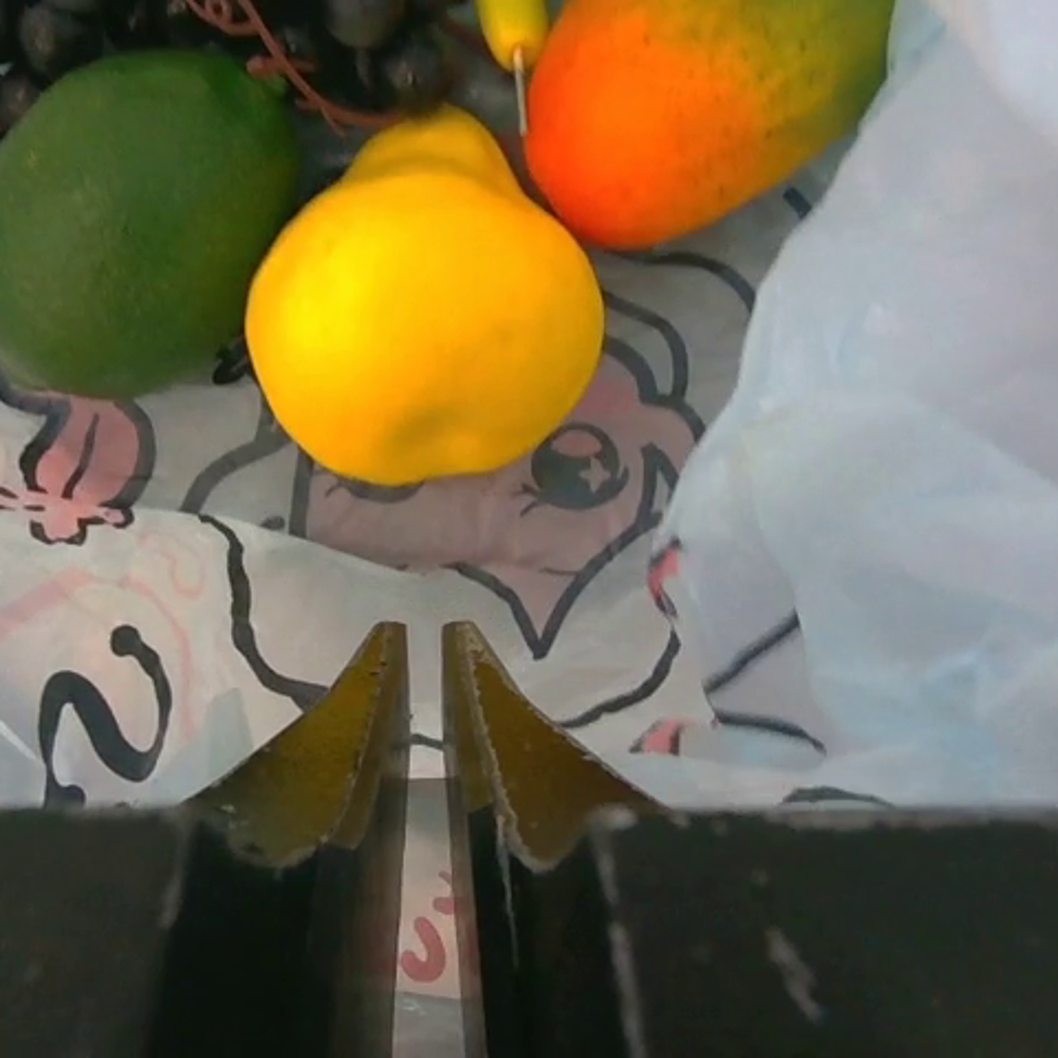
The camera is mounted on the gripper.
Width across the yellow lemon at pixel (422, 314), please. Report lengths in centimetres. 7.0 centimetres.
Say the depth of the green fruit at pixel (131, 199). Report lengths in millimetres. 189 millimetres.
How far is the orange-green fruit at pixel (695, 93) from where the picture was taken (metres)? 0.187 metres.
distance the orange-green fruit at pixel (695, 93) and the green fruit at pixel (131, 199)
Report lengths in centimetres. 11.4 centimetres.
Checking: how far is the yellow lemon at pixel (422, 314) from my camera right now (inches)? 7.3 inches.
